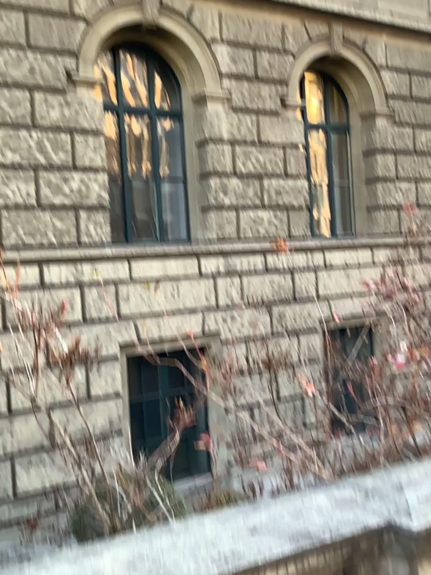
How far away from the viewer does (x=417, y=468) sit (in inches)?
84.4

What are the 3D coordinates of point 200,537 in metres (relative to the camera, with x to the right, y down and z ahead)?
(-0.04, 0.60, 1.61)

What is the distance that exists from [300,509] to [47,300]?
1.24 metres

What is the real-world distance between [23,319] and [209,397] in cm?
68

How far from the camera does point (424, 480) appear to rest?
6.63 ft

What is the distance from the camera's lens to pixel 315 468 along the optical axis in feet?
7.24

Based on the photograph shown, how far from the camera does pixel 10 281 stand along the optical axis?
2.35 meters

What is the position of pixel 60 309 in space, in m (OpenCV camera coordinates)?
(-0.46, 0.07, 1.94)

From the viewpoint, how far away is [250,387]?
7.75ft

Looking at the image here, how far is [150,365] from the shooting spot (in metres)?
2.22

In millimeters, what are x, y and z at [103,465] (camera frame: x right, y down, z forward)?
(-388, 618, 2316)

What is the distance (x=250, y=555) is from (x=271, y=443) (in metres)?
0.74

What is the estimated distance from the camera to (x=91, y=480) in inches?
90.8

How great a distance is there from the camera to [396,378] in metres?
2.85

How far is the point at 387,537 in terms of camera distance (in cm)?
180
